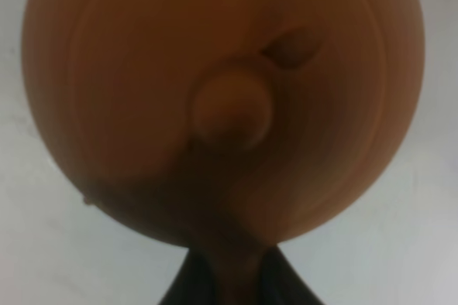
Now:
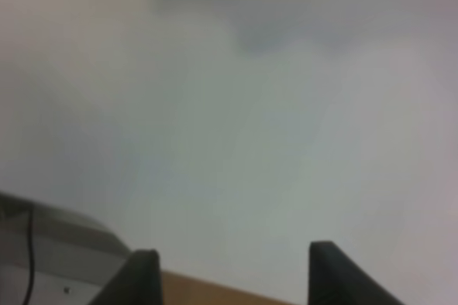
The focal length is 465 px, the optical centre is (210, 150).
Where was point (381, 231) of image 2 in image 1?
out of view
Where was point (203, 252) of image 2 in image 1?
out of view
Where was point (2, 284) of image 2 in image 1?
out of view
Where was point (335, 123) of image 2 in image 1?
out of view
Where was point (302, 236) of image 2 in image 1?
out of view
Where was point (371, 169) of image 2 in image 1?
out of view
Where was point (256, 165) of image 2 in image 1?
out of view
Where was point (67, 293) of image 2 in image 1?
out of view
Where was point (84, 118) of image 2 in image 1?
out of view
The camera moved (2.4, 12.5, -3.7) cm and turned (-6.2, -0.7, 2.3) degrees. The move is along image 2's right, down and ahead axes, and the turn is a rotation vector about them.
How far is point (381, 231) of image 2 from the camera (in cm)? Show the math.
In image 1: out of view, so can't triangulate
Depth by eye ≈ 31.3 cm
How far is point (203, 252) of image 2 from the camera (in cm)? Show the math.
In image 1: out of view, so can't triangulate
Depth by eye ≈ 30.9 cm
